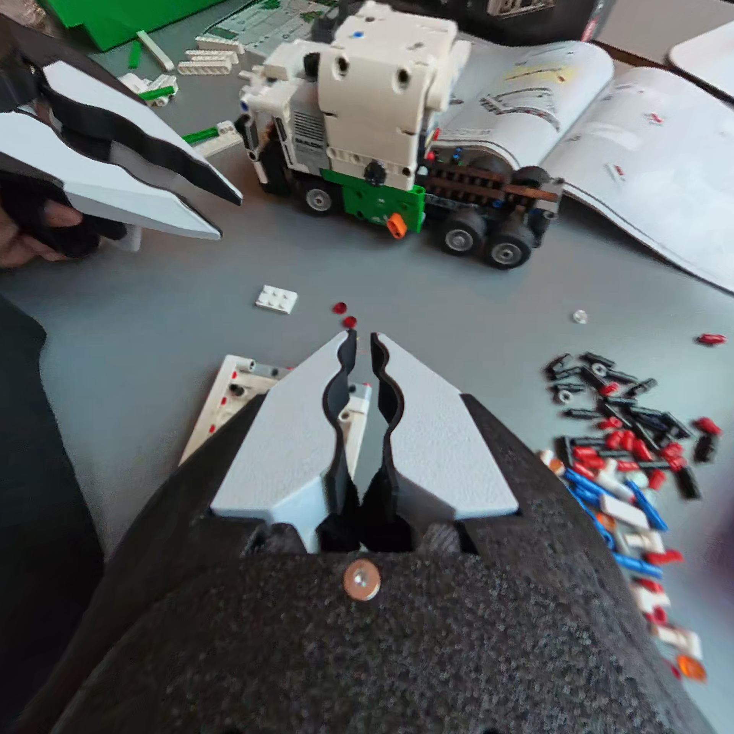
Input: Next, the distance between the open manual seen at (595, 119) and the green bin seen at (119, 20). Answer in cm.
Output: 50.0 cm
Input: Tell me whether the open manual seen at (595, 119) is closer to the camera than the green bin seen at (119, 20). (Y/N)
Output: Y
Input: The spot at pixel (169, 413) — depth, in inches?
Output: 7.3 in
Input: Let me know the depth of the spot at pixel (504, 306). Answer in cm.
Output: 20.7 cm
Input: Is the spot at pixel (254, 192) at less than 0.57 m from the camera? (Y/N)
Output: Y
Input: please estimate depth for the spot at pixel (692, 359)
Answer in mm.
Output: 187 mm
